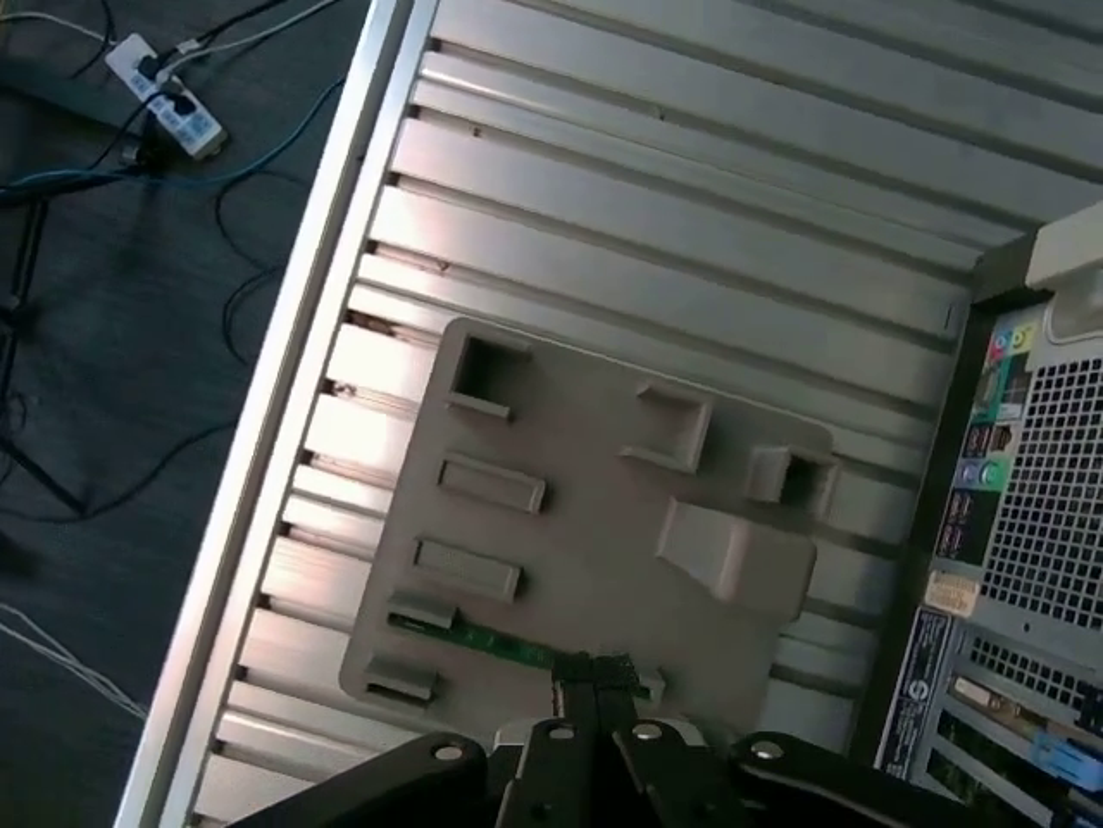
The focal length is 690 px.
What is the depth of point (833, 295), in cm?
37.6
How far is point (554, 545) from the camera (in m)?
0.359
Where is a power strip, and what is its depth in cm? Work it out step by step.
Pixel: (197, 130)
Endpoints: (118, 43), (214, 151)
Size in the image = sqrt((214 - 118)^2 + (151 - 43)^2) = 144 px
Actual size: about 24.5 cm
Distance = focal length * actual size / size in the image = 690 * 24.5 / 144 = 117.4 cm
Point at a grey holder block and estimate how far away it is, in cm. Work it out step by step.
Pixel: (755, 568)
Endpoints: (722, 600), (746, 519)
Size in the image = sqrt((746 - 722)^2 + (600 - 519)^2) = 84 px
Actual size: about 2.8 cm
Distance = focal length * actual size / size in the image = 690 * 2.8 / 84 = 23.0 cm
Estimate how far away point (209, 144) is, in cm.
118.0
